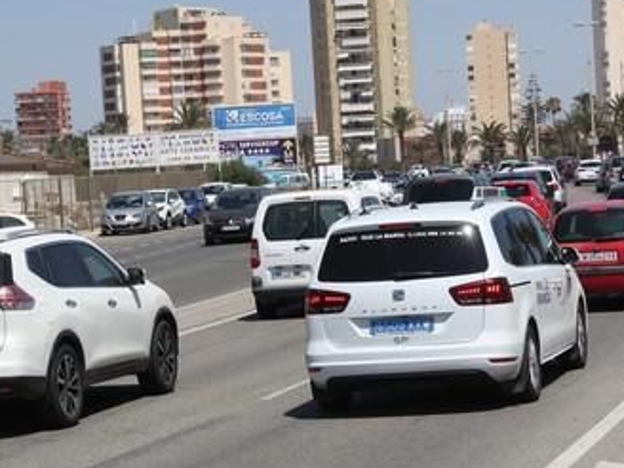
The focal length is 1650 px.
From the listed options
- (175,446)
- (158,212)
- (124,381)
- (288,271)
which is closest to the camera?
(175,446)

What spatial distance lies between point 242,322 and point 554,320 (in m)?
10.8

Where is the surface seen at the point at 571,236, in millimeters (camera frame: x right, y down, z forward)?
(3617, 39, 22914)

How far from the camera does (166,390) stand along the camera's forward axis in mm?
16368

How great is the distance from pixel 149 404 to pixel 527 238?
388 centimetres

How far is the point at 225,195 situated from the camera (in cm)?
5474

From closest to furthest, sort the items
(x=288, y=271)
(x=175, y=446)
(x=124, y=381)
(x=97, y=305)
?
(x=175, y=446), (x=97, y=305), (x=124, y=381), (x=288, y=271)

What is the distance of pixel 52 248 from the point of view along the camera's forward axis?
14762mm

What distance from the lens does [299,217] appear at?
85.3 ft

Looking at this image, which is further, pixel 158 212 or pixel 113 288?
pixel 158 212

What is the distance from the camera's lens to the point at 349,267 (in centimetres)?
1403

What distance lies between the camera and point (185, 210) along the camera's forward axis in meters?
78.3

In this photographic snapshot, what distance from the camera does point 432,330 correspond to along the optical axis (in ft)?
44.7

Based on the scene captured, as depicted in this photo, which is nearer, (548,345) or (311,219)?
(548,345)

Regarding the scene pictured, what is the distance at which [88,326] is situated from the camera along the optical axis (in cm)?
1464

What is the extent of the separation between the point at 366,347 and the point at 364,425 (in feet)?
2.44

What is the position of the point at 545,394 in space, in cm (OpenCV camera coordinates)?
(205, 141, 1446)

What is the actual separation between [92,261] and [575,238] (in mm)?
9245

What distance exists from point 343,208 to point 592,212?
14.3ft

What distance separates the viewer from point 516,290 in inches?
548

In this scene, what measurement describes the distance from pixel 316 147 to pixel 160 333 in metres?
52.7

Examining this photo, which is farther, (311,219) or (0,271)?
(311,219)

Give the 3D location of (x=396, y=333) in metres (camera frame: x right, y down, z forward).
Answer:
(0.70, 0.83, 13.68)
